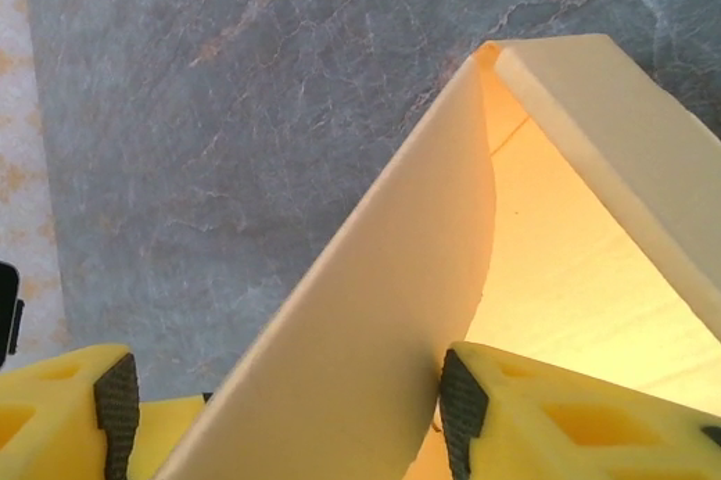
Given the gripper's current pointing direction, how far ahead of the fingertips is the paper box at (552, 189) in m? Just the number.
0.072
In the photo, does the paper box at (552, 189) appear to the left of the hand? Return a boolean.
false
